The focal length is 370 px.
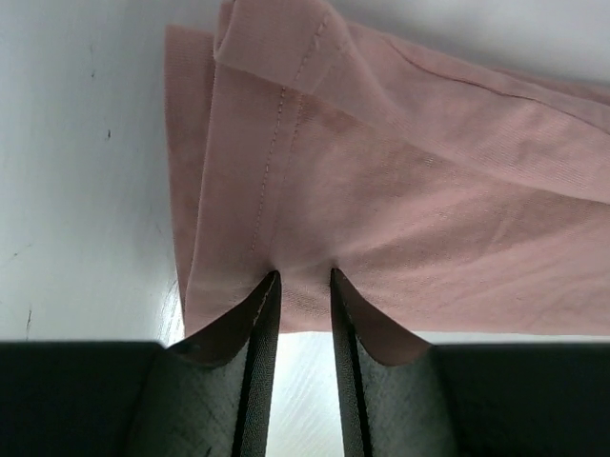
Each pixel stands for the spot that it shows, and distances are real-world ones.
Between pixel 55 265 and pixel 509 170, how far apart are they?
16.7 cm

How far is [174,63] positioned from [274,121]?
33 mm

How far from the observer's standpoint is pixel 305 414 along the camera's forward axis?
0.218 meters

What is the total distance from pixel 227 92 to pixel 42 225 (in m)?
0.080

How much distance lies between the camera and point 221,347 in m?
0.074

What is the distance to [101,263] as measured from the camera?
0.140 meters

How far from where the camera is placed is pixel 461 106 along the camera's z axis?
0.385 ft

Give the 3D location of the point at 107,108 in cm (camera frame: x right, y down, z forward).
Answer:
(-5.9, -3.7, 11.0)

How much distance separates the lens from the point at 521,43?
0.117 m

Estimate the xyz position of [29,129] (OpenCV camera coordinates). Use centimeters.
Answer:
(-8.3, -3.1, 11.1)

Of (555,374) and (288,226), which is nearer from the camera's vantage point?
(555,374)

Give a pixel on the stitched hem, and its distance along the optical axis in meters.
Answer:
(272, 162), 0.127 meters

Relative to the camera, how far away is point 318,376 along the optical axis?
200mm

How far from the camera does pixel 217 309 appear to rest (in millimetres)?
151

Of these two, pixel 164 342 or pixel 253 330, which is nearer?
pixel 253 330

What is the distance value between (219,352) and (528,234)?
0.136 meters

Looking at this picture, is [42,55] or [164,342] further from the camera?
[164,342]

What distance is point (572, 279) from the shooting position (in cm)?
16.7
